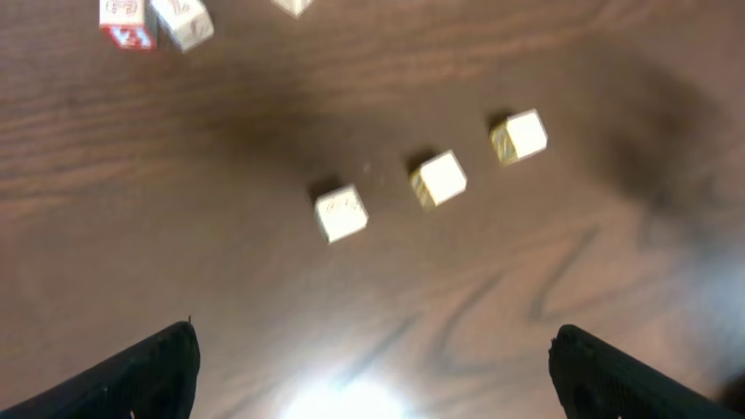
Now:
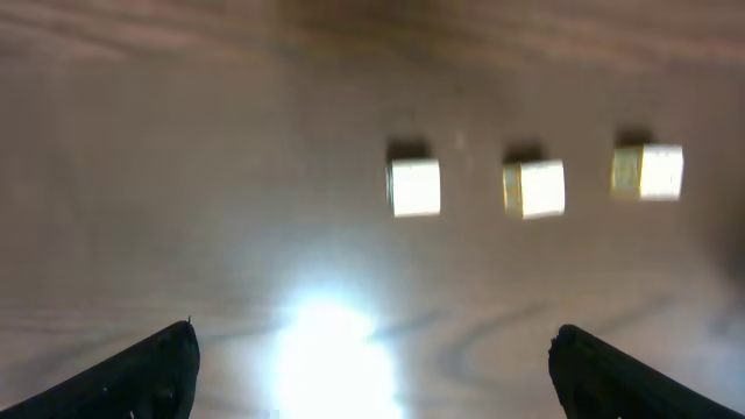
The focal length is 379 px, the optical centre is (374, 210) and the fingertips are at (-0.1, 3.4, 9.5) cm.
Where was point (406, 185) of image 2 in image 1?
[333, 214]
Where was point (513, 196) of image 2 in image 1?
[424, 192]
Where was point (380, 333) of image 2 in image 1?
[369, 357]
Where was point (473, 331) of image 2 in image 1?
[447, 321]
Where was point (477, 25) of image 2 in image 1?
[342, 82]
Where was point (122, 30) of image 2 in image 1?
[59, 179]
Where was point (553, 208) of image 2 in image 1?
[458, 189]
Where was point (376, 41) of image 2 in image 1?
[269, 119]
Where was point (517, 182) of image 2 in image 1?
[419, 179]
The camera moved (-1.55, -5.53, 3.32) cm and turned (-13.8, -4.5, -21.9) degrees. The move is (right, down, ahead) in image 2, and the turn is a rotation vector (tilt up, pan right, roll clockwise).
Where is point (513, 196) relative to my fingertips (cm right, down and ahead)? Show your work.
Same point in image 1: (424, 192)
Lens distortion: small
Without the rotation = (424, 192) rotated by (13.8, 4.5, 21.9) degrees = (478, 126)
Parallax in y = 126 - 196 = -70 px
Pixels from centre = 126 - 210 = -84 px
Depth = (focal length * move down - pixels from centre * move ahead) / parallax = (379 * (-5.53) - (-84) * 3.32) / (-70) = (-2095.87 - (-278.88)) / (-70) = -1816.99 / (-70) = 26.0 cm
Right of the camera = (x - centre x) * depth / focal length = (513 - 374) * 26.0 / 379 = 9.5 cm
Down from the camera = (y - centre y) * depth / focal length = (196 - 210) * 26.0 / 379 = -1.0 cm
Offset = (right, down, depth) - fingertips = (9.5, -1.0, 26.0) - (-0.1, 3.4, 9.5) = (9.6, -4.4, 16.5) cm
If I closed now, would that point be between the fingertips? no
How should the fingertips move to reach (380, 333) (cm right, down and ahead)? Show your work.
Same point in image 1: (369, 357)
Lens distortion: small
Without the rotation = (369, 357) rotated by (13.8, 4.5, 21.9) degrees = (363, 255)
Parallax in y = 255 - 333 = -78 px
Pixels from centre = 255 - 210 = 45 px
Depth = (focal length * move down - pixels from centre * move ahead) / parallax = (379 * (-5.53) - 45 * 3.32) / (-78) = (-2095.87 - 149.4) / (-78) = -2245.27 / (-78) = 28.8 cm
Right of the camera = (x - centre x) * depth / focal length = (380 - 374) * 28.8 / 379 = 0.5 cm
Down from the camera = (y - centre y) * depth / focal length = (333 - 210) * 28.8 / 379 = 9.3 cm
Offset = (right, down, depth) - fingertips = (0.5, 9.3, 28.8) - (-0.1, 3.4, 9.5) = (0.6, 5.9, 19.3) cm
If I closed now, would that point be between the fingertips? no
